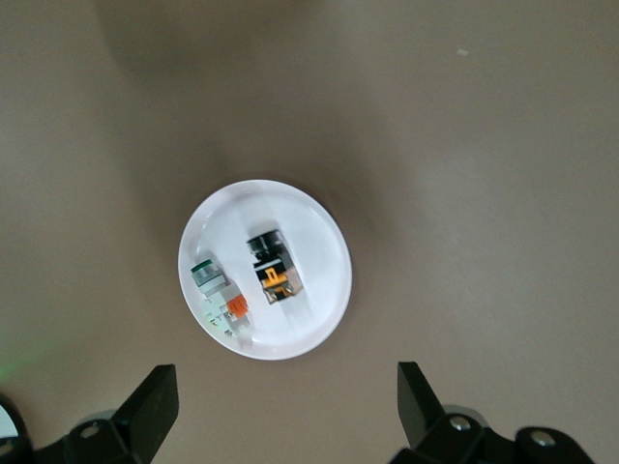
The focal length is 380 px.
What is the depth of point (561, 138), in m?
0.320
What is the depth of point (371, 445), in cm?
38.7
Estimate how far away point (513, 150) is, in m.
0.329
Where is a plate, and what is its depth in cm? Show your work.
Pixel: (288, 328)
Edge pixels: (265, 180), (265, 359)
Size in pixels = 359 - 180 = 179 px
Actual size ≈ 18.5 cm
Depth = focal length * actual size / size in pixels = 380 * 18.5 / 179 = 39.3 cm
